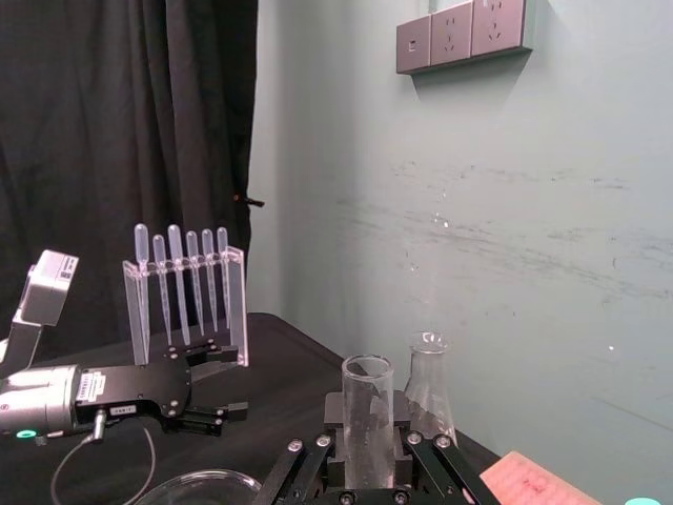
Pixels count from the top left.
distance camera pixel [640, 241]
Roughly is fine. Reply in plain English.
Approximately 564 mm.
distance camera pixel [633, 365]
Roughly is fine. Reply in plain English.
Approximately 593 mm.
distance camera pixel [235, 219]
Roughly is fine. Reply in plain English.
Approximately 1025 mm.
